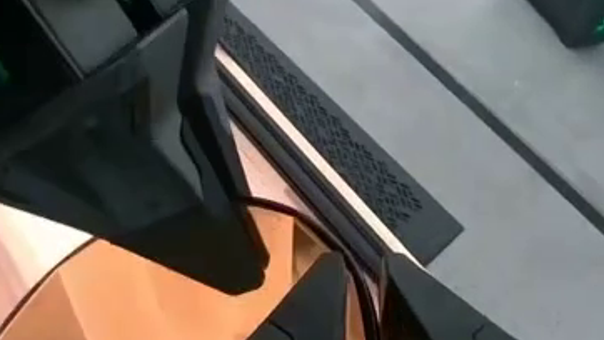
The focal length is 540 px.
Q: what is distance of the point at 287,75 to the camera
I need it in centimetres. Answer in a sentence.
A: Relative to the camera, the point at 287,75 sits at a depth of 90.3 cm.
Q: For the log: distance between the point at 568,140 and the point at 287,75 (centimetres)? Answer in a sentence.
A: The actual distance between the point at 568,140 and the point at 287,75 is close to 119.2 cm.
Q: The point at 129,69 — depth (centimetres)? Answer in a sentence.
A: The depth of the point at 129,69 is 11.5 cm.
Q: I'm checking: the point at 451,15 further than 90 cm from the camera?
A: Yep.
